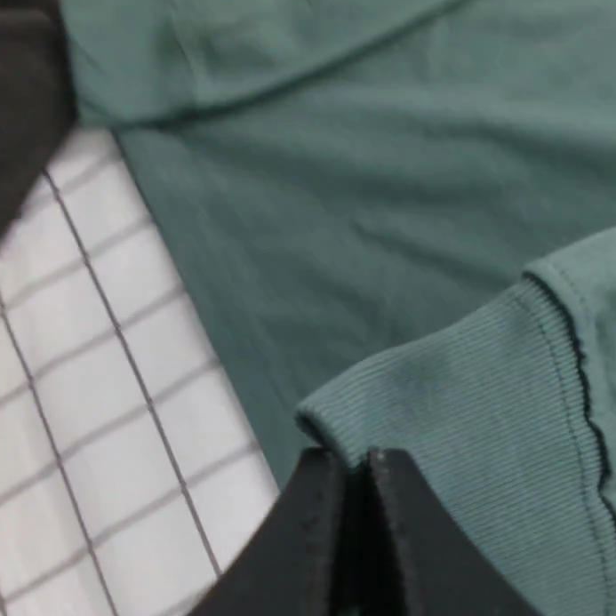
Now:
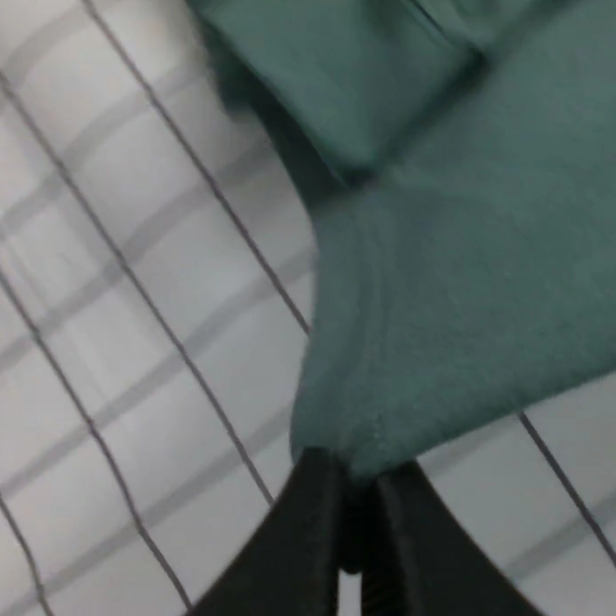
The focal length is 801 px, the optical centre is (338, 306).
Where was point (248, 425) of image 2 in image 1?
out of view
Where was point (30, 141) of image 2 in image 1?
[94, 590]
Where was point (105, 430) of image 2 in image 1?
out of view
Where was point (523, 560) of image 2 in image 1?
out of view
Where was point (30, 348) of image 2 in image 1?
out of view
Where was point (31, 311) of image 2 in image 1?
out of view
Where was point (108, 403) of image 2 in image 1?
out of view
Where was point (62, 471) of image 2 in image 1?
out of view
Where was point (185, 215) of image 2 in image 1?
out of view
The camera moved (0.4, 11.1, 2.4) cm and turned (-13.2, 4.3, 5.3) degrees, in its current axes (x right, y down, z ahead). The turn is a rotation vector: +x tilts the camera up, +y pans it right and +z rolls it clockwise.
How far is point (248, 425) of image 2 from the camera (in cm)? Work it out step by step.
In image 1: out of view, so can't triangulate
Depth ≈ 28.8 cm
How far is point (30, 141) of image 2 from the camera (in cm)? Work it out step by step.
In image 1: (94, 590)
Lens distortion: small
With the camera's turn undone = (94, 590) rotated by (13.2, -4.3, -5.3) degrees = (61, 422)
Disparity in y = 422 - 141 = 281 px
Pixels from centre = 422 - 306 = 116 px
Depth = (focal length * move down - pixels from centre * move ahead) / disparity = (801 * 11.1 - 116 * 2.4) / 281 = (8891.1 - 278.4) / 281 = 8612.7 / 281 = 30.7 cm
